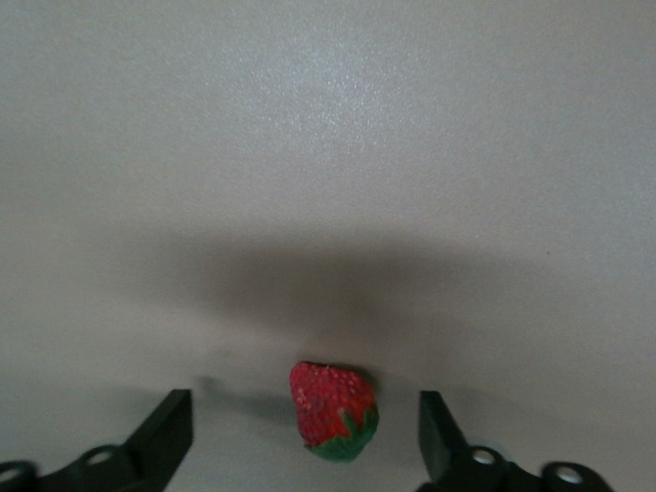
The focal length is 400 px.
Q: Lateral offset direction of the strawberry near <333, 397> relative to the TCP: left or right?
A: Right, as far as I can tell.
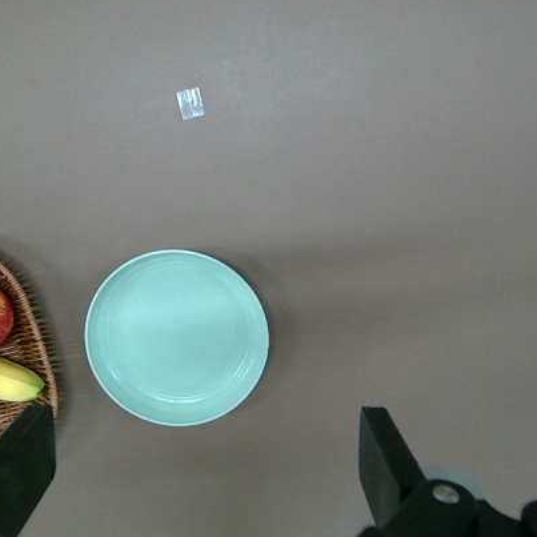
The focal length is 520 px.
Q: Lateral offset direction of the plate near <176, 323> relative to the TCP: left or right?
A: Left, as far as I can tell.
